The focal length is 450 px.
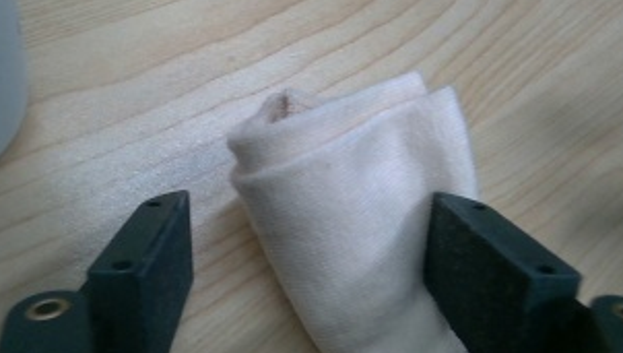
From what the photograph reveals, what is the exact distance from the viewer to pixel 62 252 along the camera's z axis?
0.314 ft

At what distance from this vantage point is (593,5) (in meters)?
0.233

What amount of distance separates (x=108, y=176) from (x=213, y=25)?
62mm

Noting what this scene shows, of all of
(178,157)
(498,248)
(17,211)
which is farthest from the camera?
(178,157)

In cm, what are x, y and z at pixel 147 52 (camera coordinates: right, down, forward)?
(-4.8, -3.6, 12.9)

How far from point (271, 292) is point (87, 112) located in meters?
0.067

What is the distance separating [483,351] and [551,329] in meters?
0.013

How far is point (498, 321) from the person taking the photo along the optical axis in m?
0.073

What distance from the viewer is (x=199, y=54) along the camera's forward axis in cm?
13.5

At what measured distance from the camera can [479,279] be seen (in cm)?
7.8

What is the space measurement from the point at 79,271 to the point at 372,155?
0.069 metres

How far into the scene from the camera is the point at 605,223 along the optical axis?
0.541 feet

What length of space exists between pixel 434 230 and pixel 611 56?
17.6cm

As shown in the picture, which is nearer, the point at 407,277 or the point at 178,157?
the point at 407,277

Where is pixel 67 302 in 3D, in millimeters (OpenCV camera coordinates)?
(-35, 18, 60)

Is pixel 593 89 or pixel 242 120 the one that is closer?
pixel 242 120

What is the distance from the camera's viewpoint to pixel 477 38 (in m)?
0.188

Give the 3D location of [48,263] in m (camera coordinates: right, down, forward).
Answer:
(-0.059, 0.019, 0.094)

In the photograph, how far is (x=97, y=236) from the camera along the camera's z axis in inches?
3.94

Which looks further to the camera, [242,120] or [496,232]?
[242,120]

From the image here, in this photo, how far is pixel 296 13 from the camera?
15.8 cm

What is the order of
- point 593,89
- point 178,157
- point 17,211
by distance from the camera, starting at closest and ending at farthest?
point 17,211 < point 178,157 < point 593,89
